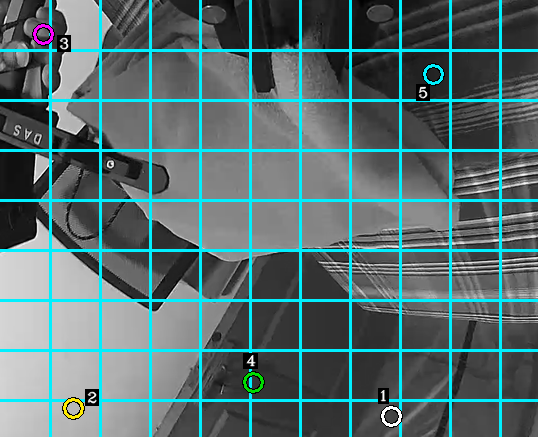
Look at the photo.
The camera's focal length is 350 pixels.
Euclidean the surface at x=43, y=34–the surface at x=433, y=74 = 0.283m
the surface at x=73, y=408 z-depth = 0.763m
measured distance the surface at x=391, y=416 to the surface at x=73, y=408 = 1.281m
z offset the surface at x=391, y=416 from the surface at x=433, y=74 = 1.140m
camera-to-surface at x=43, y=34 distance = 0.193m
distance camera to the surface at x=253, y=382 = 0.861m
